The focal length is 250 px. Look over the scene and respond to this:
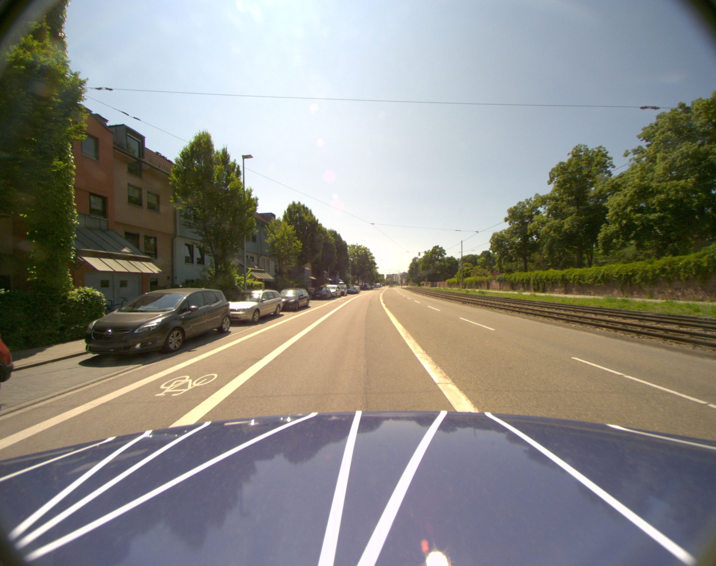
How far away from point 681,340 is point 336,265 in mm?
48936

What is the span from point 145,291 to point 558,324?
19.1 m

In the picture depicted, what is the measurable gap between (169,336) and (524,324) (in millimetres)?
13115

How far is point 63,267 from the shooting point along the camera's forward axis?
23.8 feet

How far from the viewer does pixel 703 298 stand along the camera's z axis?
1603 cm

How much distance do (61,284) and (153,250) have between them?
10134mm

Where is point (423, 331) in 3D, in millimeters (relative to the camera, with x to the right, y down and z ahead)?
(2360, 1672, 9288)

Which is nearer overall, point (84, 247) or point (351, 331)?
point (351, 331)

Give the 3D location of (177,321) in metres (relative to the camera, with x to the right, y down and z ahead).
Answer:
(-4.79, 0.94, 6.63)

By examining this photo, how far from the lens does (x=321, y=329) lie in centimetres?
964

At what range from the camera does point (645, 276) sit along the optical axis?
19.3 meters

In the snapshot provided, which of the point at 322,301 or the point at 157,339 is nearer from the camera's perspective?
the point at 157,339

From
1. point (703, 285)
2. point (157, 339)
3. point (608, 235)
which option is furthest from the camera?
point (608, 235)

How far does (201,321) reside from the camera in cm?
761

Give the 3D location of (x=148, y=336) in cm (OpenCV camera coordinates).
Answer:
(-477, 115, 568)

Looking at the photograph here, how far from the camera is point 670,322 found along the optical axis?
11084 mm

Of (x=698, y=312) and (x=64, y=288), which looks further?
(x=698, y=312)

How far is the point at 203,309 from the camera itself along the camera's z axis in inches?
305

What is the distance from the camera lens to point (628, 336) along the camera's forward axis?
8.86 meters

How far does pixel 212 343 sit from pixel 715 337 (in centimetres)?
1620

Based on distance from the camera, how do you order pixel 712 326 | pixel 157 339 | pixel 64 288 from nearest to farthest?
pixel 157 339
pixel 64 288
pixel 712 326

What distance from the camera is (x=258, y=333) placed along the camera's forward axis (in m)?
9.71

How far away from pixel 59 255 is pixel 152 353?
470 cm
